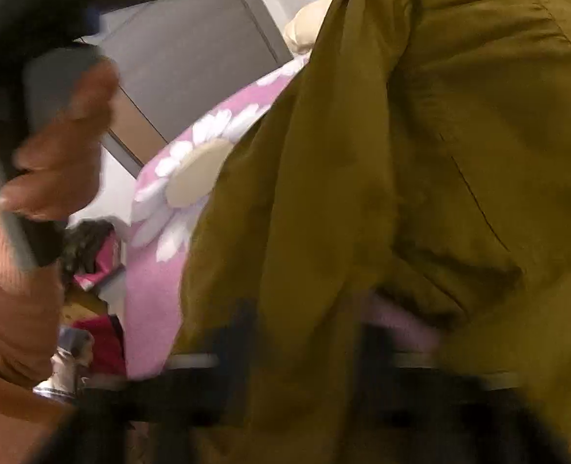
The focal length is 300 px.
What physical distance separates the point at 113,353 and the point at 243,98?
60.6 cm

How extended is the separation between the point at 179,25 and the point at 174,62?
0.560 feet

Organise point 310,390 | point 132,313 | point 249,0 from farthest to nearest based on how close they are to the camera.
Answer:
point 249,0, point 132,313, point 310,390

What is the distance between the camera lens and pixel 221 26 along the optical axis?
1.036m

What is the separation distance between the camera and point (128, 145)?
126.6 centimetres

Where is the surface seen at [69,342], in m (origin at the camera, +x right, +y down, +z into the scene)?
(-0.452, 0.227, 0.472)

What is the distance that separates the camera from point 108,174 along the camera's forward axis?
129.1cm

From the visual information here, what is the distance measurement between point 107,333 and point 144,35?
1.122m

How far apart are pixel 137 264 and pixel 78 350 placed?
437mm

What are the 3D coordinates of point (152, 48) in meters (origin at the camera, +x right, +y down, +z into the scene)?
(-0.571, -0.769, 1.005)

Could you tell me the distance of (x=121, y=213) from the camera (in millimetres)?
1449

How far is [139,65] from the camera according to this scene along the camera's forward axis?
1.035 metres

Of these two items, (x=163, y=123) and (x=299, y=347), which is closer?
(x=299, y=347)

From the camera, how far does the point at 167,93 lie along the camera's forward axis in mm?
1174

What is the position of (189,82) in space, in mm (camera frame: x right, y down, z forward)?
(-437, -663, 1173)

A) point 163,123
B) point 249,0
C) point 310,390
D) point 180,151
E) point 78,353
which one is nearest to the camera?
point 310,390

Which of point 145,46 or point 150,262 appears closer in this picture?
point 150,262

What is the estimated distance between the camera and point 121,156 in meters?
1.284

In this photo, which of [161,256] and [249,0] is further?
[249,0]

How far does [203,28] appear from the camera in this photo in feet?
3.342

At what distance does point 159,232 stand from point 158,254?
28 mm

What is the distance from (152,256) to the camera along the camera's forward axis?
0.806ft

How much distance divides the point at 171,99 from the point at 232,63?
1.055ft
